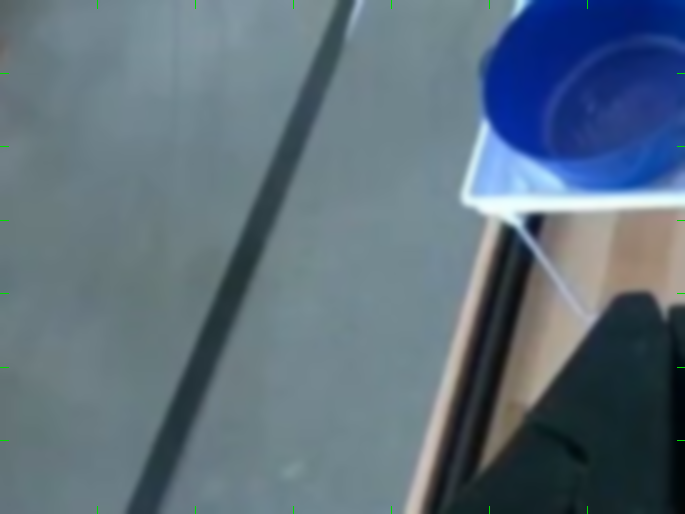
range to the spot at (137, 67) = 2.69 metres
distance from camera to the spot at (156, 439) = 1.99 metres
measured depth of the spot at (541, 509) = 0.06 metres
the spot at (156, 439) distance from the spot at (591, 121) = 1.60 metres
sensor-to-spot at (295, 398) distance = 1.84 metres
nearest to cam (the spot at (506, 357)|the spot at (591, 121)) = the spot at (591, 121)
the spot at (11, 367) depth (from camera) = 2.34 metres
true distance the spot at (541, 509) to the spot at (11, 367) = 2.38 metres
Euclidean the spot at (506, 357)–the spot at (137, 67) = 2.20 metres
